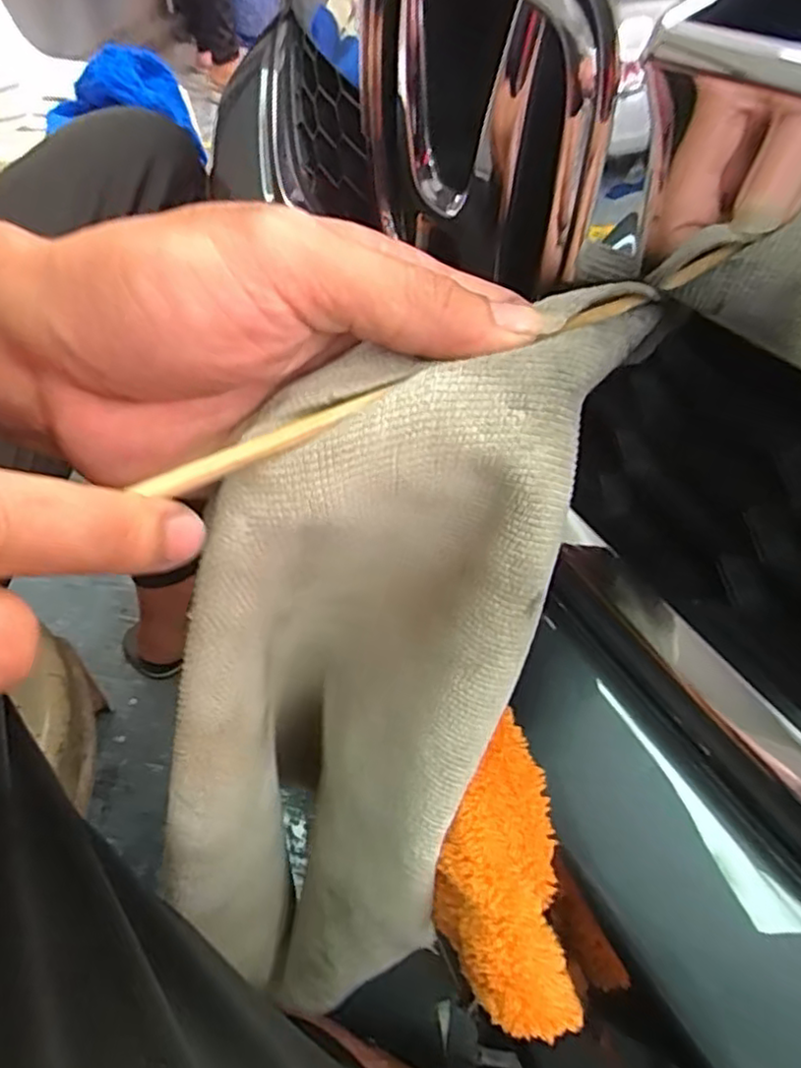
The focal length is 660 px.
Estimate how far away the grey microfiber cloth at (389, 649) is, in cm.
22.8
